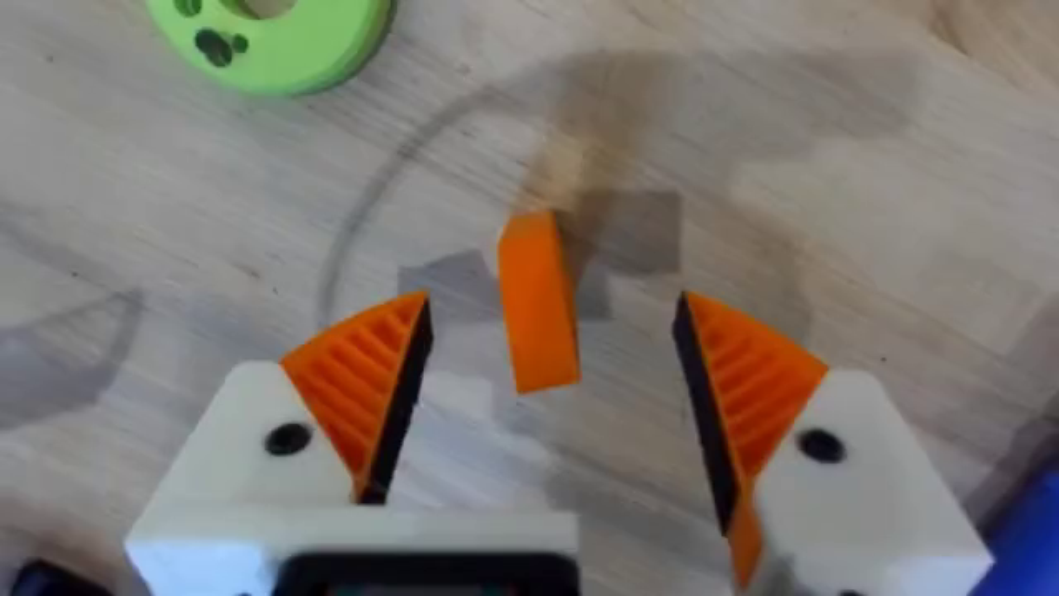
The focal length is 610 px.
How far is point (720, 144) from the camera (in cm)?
24.6
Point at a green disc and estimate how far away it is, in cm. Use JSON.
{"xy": [288, 55], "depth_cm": 22.2}
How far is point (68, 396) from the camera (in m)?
0.285
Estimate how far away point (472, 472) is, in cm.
29.1
